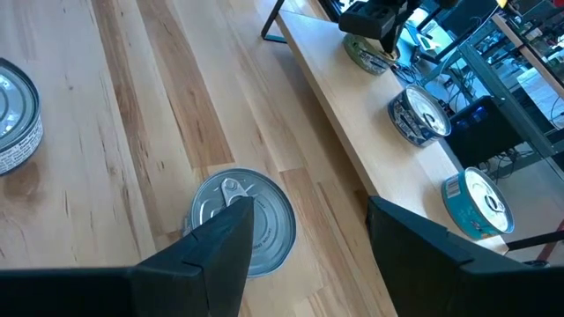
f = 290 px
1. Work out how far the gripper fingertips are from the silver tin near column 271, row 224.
That's about 12.6 cm.
